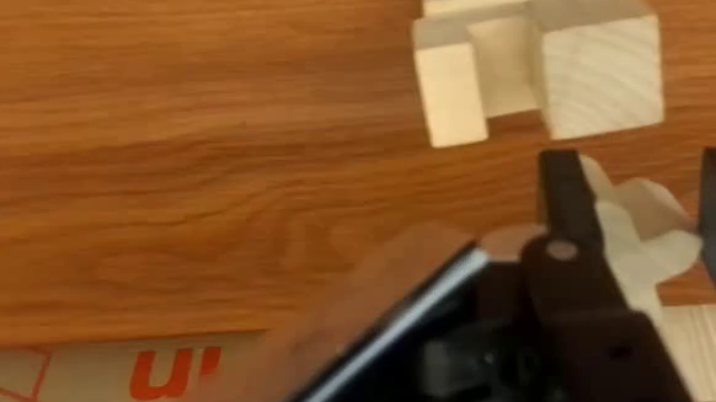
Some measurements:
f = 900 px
depth at the point at (630,394) = 89 mm
the point at (251,161) distance from viewpoint = 325 mm
the point at (458,267) depth estimate = 123 mm
camera range to the point at (288,384) = 103 mm
the point at (679,91) vs the point at (303,386) farther = the point at (679,91)
est. distance the point at (458,267) to the point at (630,394) = 39 mm
dist the point at (460,385) to the point at (251,161) = 212 mm
